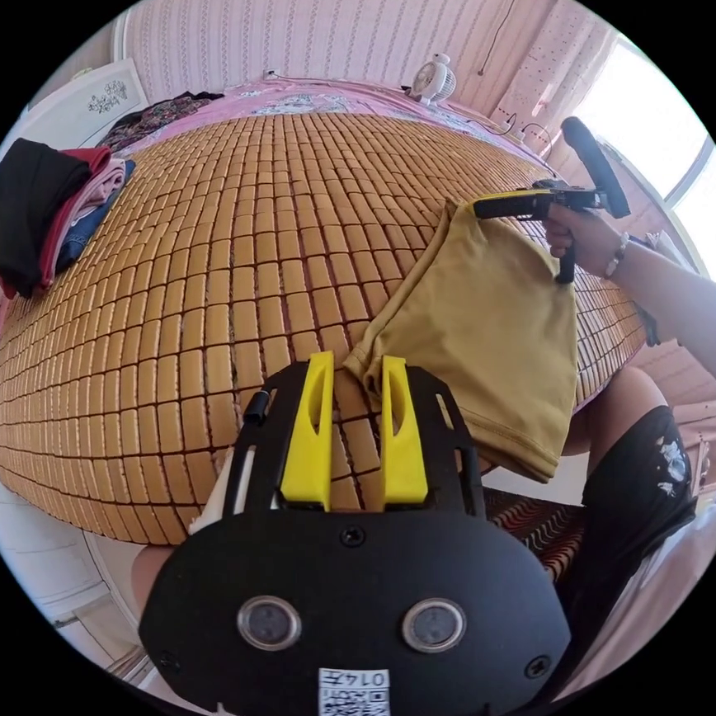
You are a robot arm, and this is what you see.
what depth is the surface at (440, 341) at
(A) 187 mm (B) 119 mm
(A) 187 mm
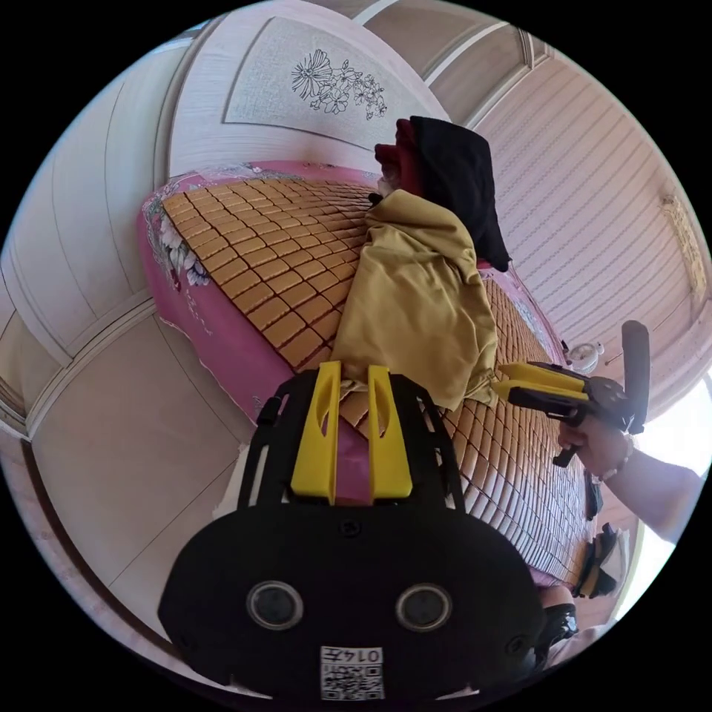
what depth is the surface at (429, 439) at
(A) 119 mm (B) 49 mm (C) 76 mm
(C) 76 mm
